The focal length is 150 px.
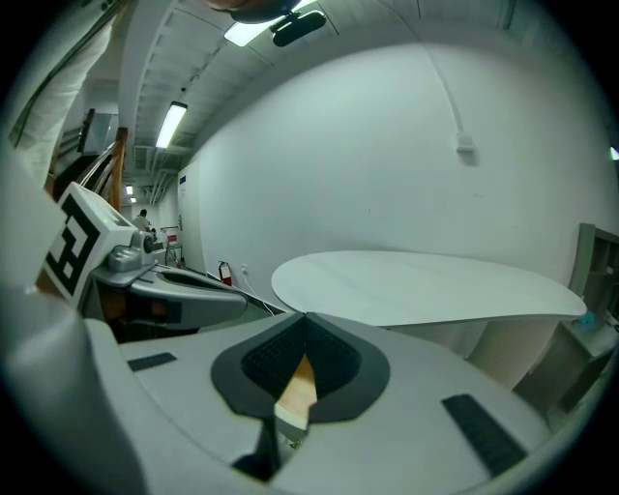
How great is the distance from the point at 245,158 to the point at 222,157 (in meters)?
0.50

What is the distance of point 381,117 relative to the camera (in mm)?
608

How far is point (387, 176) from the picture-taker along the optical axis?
672 mm

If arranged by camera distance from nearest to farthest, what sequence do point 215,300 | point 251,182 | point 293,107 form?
point 215,300, point 293,107, point 251,182

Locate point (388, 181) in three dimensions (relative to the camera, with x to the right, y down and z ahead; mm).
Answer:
(412, -326, 674)

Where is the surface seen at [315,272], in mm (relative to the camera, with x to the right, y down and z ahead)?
(23, 96, 486)

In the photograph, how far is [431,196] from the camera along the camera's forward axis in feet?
1.88

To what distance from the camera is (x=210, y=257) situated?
195.4 cm

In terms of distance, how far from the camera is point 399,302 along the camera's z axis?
0.28 meters

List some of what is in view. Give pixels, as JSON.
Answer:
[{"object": "drawer", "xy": [298, 390]}]

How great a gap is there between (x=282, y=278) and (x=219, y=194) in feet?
5.41

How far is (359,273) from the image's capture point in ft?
1.52

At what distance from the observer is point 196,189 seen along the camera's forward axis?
1.92 metres

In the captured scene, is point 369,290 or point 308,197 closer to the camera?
point 369,290

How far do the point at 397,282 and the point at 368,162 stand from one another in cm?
64.9

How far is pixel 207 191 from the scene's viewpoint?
5.661 ft

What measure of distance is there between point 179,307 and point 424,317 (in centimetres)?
36.2
